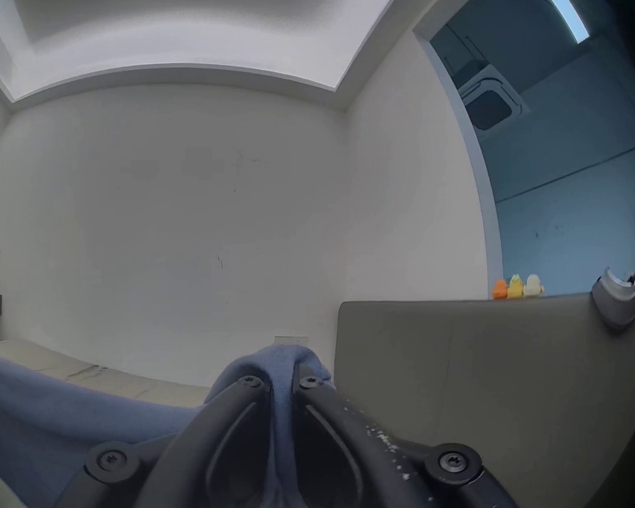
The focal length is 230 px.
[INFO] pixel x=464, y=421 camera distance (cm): 38.9
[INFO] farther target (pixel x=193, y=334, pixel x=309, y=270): pixel x=309, y=270
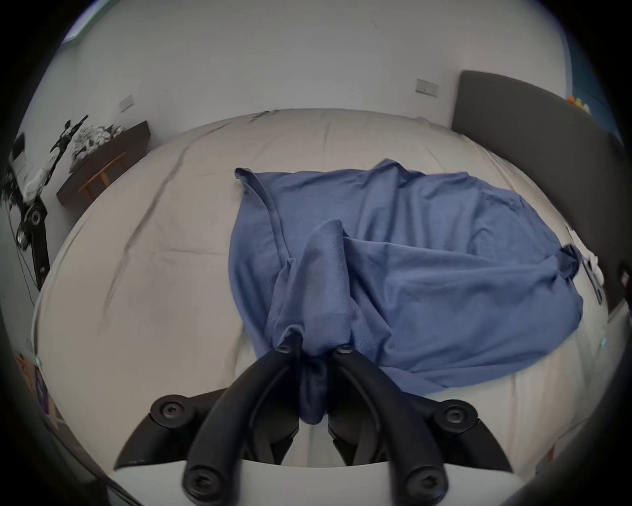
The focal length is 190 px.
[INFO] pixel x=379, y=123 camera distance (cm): 63.4
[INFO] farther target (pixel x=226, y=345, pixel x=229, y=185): pixel x=229, y=185
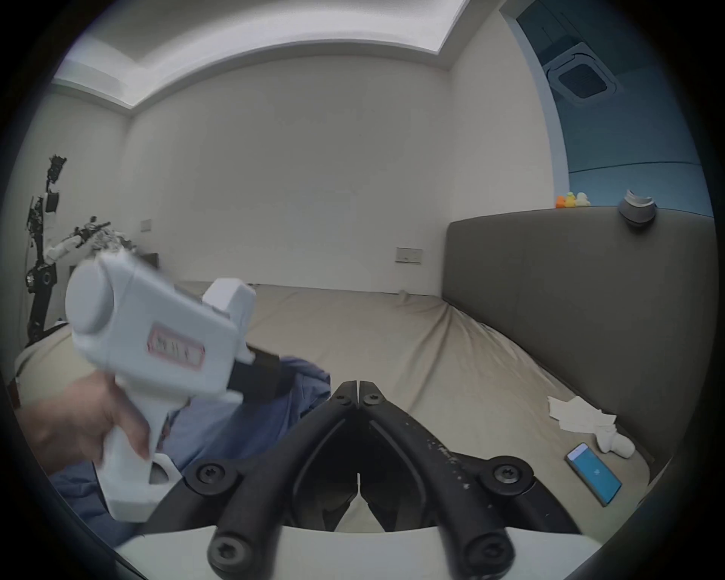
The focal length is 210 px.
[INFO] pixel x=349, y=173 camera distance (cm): 121.7
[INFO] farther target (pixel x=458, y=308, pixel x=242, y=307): pixel x=458, y=308
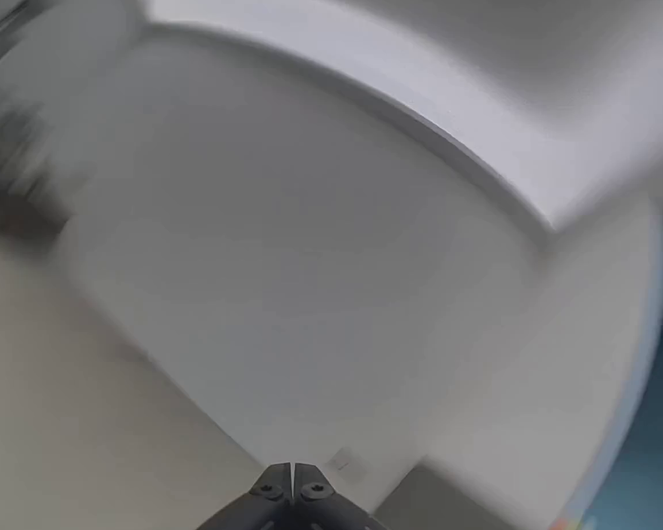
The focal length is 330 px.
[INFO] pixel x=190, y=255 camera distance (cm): 147.5
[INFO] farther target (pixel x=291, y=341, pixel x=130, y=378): pixel x=291, y=341
